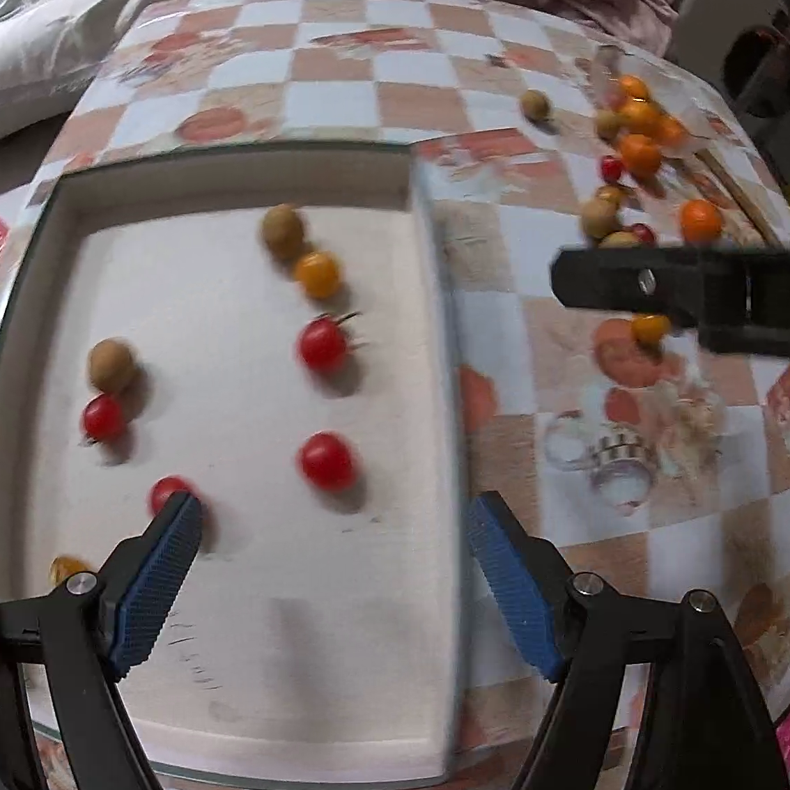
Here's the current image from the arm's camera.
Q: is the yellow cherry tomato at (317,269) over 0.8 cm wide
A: Yes.
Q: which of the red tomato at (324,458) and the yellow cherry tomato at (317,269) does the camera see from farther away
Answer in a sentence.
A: When the red tomato at (324,458) and the yellow cherry tomato at (317,269) are compared by camera distance, the farther is the yellow cherry tomato.
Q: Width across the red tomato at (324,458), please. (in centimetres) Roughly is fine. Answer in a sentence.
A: The estimated width of the red tomato at (324,458) is 2 cm.
